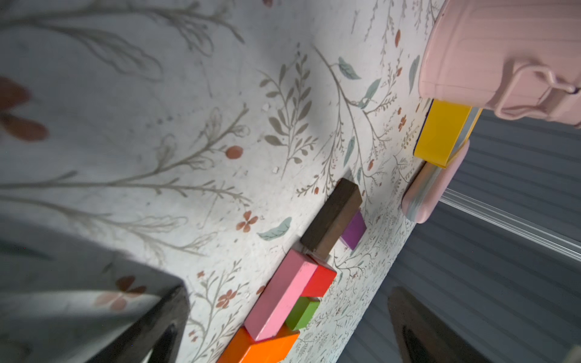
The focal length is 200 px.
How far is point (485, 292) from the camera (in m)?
0.61
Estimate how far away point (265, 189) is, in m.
0.11
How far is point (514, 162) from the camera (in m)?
0.49
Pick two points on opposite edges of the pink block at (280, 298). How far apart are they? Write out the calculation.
Real span: about 2.6 cm
Endpoints: (265, 288), (293, 306)
Span in pixels = sqrt((293 - 265)^2 + (306 - 288)^2) = 33 px
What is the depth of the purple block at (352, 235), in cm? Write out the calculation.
Real span: about 3.0 cm
Endpoints: (346, 245), (363, 218)
Span in pixels = sqrt((363 - 346)^2 + (245 - 218)^2) = 32 px
Depth = focal length * real span / span in pixels = 200 * 3.0 / 32 = 18.8 cm
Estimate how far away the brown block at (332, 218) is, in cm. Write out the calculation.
Real span: about 5.8 cm
Endpoints: (311, 250), (355, 184)
Span in pixels = sqrt((355 - 311)^2 + (250 - 184)^2) = 79 px
Depth = focal length * real span / span in pixels = 200 * 5.8 / 79 = 14.7 cm
